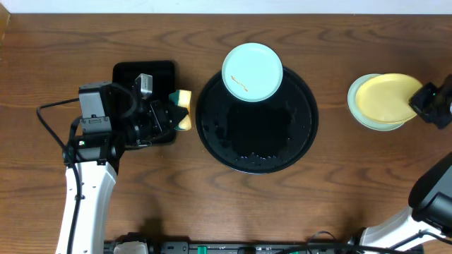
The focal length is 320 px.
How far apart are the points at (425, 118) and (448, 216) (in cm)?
37.9
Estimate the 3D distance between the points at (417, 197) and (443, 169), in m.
0.06
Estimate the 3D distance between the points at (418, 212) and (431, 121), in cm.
36.8
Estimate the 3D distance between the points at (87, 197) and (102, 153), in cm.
7.3
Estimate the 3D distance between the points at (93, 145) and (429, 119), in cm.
74.2
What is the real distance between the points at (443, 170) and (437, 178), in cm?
1.5
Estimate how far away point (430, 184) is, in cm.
48.6
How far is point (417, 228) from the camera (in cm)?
53.0
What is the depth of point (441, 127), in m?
0.76
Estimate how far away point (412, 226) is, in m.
0.53
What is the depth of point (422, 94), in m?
0.77
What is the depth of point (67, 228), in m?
0.44
